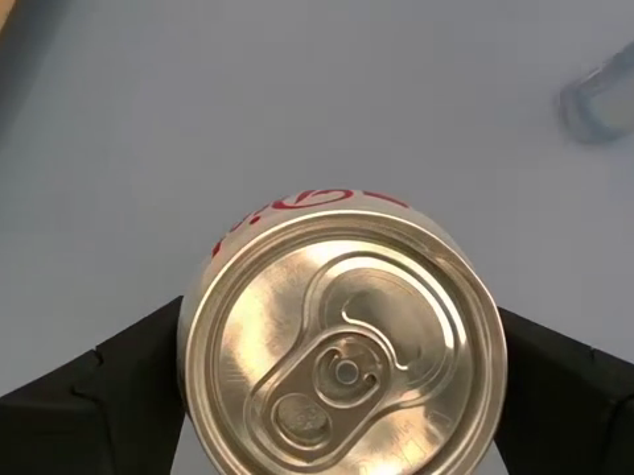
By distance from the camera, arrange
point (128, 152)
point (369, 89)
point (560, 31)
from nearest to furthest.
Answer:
1. point (128, 152)
2. point (369, 89)
3. point (560, 31)

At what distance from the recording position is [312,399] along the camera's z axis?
0.225 ft

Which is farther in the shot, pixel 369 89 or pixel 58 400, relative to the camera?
pixel 369 89

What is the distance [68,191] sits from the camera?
234 mm

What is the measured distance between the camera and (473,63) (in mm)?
331

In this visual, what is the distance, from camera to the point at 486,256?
0.30m

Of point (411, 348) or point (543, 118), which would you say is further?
point (543, 118)

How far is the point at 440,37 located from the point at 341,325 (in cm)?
31.9

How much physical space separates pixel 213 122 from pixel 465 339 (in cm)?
23.4

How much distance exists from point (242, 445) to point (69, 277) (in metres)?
0.20

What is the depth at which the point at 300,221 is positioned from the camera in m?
0.07

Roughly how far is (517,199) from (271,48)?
0.20 m

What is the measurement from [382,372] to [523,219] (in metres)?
0.28

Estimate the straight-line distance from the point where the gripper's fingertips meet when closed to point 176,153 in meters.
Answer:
0.19

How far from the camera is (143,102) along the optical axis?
0.26 metres

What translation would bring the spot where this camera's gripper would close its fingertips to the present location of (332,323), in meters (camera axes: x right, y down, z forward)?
(0.000, -0.006, -0.040)

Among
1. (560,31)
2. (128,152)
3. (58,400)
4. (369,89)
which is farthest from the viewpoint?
(560,31)

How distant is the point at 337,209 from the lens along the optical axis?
7.2 cm

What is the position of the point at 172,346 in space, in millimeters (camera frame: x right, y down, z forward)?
(-28, 21, 80)

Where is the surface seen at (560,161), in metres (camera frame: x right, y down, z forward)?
(0.183, -0.057, 0.334)

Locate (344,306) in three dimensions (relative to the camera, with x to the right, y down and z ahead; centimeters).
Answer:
(0.4, 1.1, 7.0)

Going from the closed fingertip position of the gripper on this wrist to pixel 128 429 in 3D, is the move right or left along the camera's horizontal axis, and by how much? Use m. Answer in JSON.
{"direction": "left", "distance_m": 0.032}

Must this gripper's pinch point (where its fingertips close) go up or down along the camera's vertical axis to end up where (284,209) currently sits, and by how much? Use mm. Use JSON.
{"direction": "up", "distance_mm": 25}

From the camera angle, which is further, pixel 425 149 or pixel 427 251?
pixel 425 149

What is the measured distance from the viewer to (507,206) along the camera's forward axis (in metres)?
0.31

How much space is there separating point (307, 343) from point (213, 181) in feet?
0.68

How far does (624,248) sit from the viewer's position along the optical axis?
0.33 m
